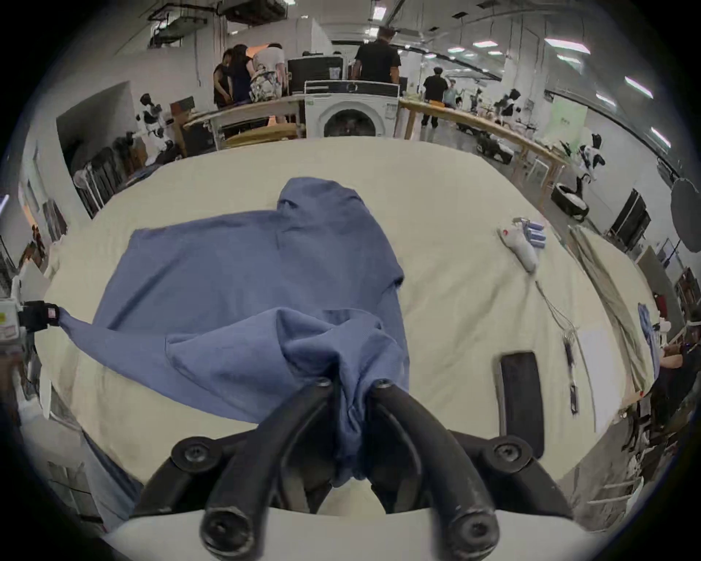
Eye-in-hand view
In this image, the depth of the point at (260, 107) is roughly 1.055 metres.
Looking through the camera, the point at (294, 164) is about 0.568 metres away.
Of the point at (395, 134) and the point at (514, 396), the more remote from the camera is the point at (395, 134).
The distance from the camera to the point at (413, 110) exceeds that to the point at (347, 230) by 0.686 metres.
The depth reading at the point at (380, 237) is 0.322 metres.
